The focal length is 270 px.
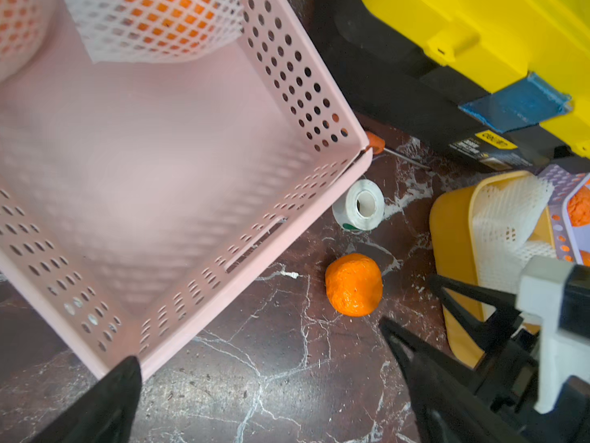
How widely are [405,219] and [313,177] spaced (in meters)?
0.167

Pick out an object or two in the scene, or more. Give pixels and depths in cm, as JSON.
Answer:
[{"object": "yellow bowl", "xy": [450, 239], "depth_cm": 35.5}]

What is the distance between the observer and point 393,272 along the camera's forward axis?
363mm

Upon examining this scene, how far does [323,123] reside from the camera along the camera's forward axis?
26.2cm

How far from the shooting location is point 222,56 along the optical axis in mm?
266

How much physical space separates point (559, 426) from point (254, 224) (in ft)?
0.837

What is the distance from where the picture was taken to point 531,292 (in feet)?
0.602

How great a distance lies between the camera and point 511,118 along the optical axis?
266 mm

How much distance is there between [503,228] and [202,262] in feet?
1.199

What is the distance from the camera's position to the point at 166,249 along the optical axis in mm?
242

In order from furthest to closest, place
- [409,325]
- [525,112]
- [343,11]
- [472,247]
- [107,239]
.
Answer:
[409,325] > [472,247] > [525,112] > [107,239] > [343,11]

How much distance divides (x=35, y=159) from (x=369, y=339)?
376 mm

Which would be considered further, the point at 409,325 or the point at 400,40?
the point at 409,325

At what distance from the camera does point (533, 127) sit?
0.273m

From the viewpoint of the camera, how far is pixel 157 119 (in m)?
0.241

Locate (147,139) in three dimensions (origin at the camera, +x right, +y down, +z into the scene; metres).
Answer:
(-0.136, -0.070, 0.236)

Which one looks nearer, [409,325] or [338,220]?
[338,220]

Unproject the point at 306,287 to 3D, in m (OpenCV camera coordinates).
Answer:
(0.012, 0.069, 0.309)
